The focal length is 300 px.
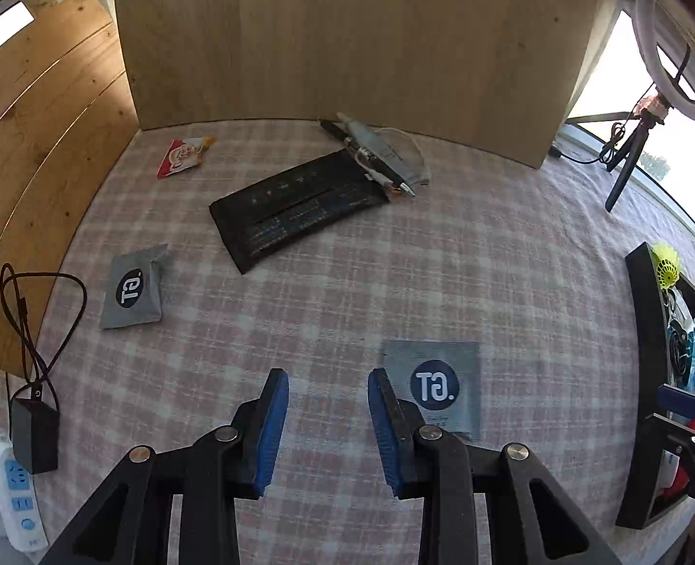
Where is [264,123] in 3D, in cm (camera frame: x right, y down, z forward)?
(-9.4, -18.9, 30.1)

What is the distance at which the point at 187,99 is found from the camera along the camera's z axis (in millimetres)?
274

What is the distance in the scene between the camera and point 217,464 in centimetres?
5.8

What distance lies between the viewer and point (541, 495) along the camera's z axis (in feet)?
0.156

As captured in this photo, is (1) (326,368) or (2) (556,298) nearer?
(1) (326,368)

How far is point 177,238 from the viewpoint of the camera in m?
0.230

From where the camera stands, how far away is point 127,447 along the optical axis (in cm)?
15.2

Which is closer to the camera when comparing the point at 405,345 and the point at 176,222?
the point at 405,345

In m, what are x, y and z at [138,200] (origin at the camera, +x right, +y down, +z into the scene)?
(-0.220, -0.092, 0.248)

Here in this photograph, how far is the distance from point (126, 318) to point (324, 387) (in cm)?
17.1

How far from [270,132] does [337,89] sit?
0.090 meters

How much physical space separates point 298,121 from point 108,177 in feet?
0.823

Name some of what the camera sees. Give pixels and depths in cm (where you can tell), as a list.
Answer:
- white cable [406,142]
- wooden board [334,46]: 23.0 cm
- red-and-white snack packet [185,159]: 26.7 cm
- black pouch [295,209]: 23.1 cm
- grey sachet [437,387]: 19.2 cm
- checked tablecloth [430,272]: 23.1 cm

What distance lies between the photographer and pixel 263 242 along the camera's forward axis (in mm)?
218

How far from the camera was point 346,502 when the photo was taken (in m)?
0.155

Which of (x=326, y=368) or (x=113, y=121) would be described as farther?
(x=113, y=121)

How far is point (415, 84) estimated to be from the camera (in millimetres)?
257

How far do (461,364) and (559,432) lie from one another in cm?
11.9
